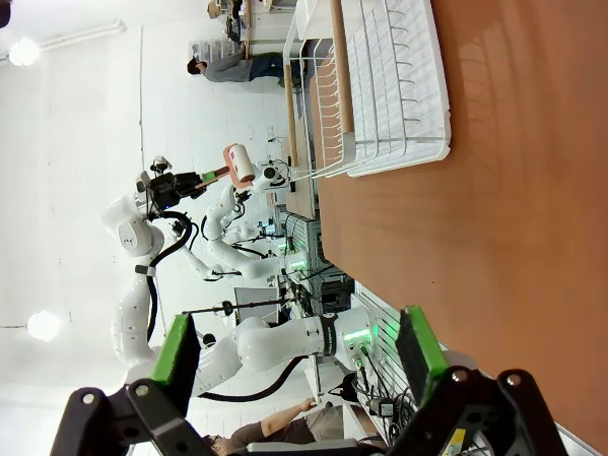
(1) How far back from the lens is the table @ (525,183)?
Options: 0.20 m | 0.52 m | 0.32 m | 0.84 m
Solution: 0.32 m
(2) In this picture, how far from the camera is point (211,406)?
Options: 0.81 m | 1.75 m | 8.04 m | 3.75 m
Solution: 3.75 m
(3) Which sits further from the lens, point (74,235) or point (110,10)?
Options: point (74,235) | point (110,10)
Solution: point (74,235)
(4) For this image, determine the depth of point (56,416).
Options: 2.02 m | 3.40 m
Solution: 3.40 m
